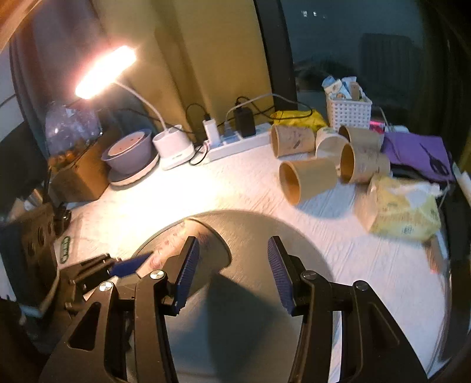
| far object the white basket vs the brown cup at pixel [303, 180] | the white basket |
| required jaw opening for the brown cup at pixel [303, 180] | 5 centimetres |
